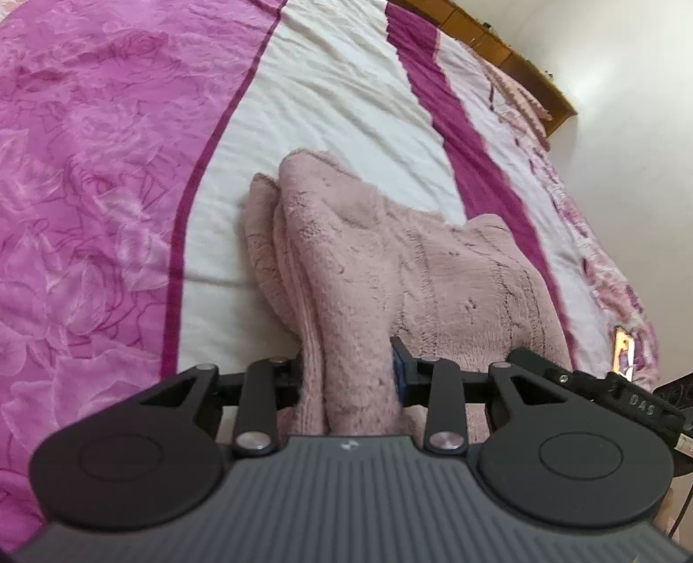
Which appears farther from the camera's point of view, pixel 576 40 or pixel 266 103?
pixel 576 40

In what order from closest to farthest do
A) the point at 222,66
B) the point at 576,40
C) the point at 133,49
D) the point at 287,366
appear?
the point at 287,366, the point at 133,49, the point at 222,66, the point at 576,40

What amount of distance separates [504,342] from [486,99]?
949 mm

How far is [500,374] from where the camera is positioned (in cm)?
8.8

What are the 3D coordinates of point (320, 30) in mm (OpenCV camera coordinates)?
(-51, -468, 484)

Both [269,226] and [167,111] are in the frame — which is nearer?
[269,226]

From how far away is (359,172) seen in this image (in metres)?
0.303

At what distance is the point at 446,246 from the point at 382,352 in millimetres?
120

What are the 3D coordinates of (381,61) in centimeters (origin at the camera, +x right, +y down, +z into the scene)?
(6.8, -42.7, 53.7)

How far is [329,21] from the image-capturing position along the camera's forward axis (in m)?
0.539

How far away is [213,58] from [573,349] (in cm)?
57.6

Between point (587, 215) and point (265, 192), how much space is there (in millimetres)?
2055

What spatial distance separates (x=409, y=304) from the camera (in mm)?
174

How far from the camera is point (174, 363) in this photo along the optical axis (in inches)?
5.63

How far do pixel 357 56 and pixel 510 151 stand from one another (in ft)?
1.381

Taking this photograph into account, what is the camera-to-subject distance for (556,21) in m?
1.703

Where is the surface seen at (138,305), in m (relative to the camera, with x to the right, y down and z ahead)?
(-0.107, 0.014, 0.145)

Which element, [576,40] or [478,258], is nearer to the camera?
[478,258]

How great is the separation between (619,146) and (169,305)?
2.301m

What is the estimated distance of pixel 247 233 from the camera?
0.183 meters

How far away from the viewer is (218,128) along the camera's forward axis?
0.239m

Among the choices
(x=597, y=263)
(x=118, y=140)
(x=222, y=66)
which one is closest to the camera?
(x=118, y=140)

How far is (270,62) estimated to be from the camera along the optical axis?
1.117ft
